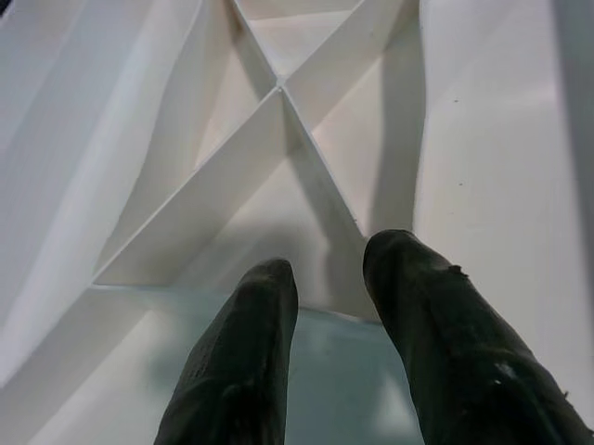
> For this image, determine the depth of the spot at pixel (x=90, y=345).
about 13.7 cm
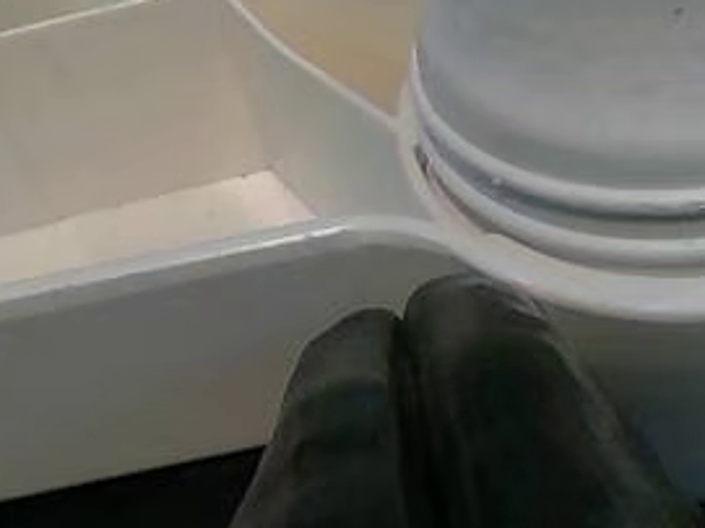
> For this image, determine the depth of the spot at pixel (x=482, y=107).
about 8.4 cm
